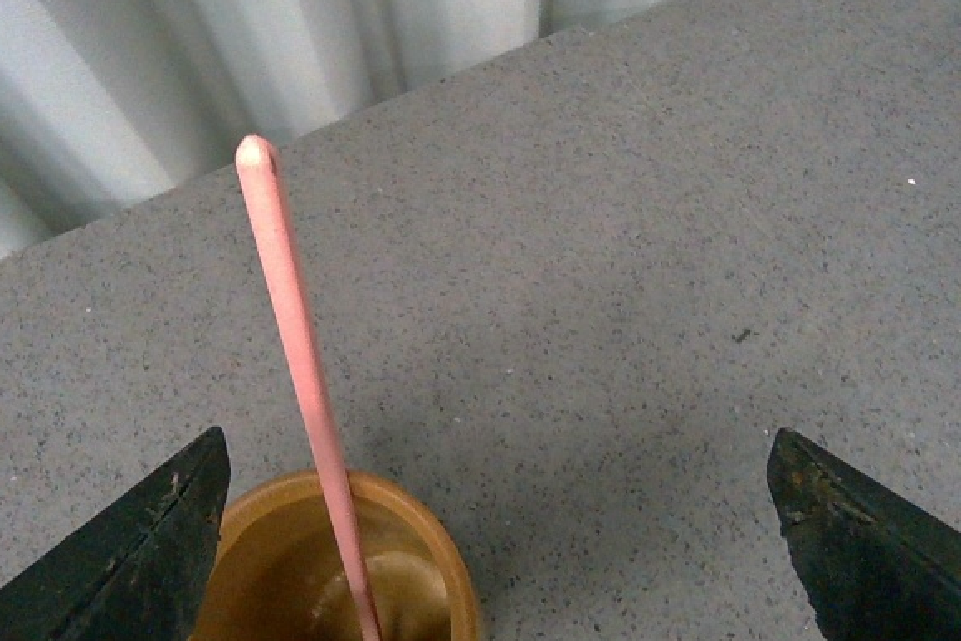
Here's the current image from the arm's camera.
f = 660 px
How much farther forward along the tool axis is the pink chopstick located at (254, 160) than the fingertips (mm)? 45 mm.
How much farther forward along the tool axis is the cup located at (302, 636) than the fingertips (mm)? 66 mm.
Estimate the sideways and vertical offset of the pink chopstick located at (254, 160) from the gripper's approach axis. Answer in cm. Left: 4.1 cm / up: 3.0 cm.
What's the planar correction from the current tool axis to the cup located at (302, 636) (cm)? Left: 5.4 cm / down: 15.2 cm.
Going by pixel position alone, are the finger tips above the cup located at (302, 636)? Yes.
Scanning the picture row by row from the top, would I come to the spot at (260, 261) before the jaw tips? Yes.
